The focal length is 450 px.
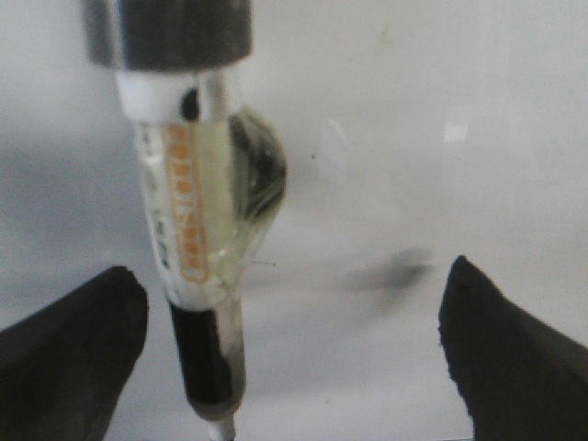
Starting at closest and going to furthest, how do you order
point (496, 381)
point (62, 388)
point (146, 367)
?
point (62, 388) < point (496, 381) < point (146, 367)

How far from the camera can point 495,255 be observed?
0.463ft

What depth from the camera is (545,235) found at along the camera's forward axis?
135mm

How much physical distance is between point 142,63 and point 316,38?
0.126 feet

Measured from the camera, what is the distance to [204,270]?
91 millimetres

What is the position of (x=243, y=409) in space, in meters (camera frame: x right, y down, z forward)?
(-0.023, 0.095, 0.207)

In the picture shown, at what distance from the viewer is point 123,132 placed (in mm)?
103

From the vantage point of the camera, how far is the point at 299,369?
18.4 cm

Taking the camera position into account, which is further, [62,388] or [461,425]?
[461,425]

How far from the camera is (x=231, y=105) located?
8.0 cm

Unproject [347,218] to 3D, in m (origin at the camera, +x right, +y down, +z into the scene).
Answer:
(0.015, 0.005, 0.127)

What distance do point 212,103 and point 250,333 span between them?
0.110 m

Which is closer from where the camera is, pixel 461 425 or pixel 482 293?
pixel 482 293

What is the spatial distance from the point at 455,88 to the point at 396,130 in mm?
16

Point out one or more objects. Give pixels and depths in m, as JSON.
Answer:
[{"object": "marker", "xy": [193, 230], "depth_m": 0.086}]

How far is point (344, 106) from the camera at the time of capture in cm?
10.3

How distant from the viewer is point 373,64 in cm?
9.6

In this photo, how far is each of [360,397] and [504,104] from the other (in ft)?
0.491
